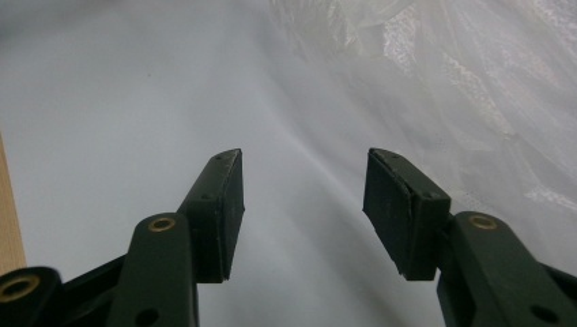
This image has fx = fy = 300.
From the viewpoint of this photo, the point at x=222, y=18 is 0.231 m away.
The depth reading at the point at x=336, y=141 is 0.155 m.
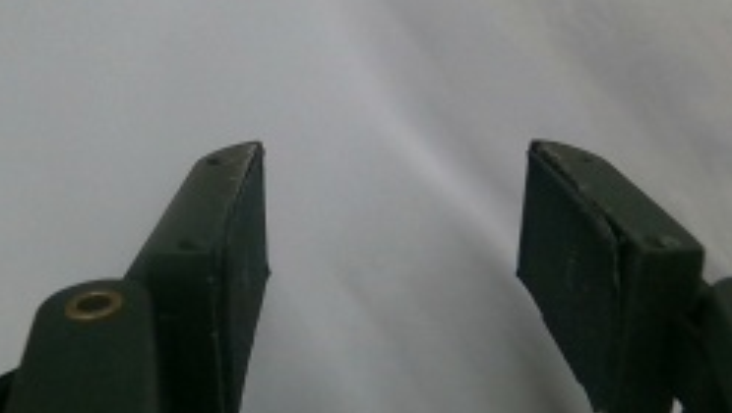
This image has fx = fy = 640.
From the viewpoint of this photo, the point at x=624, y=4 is 0.147 m away.
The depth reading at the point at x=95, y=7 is 0.184 m.
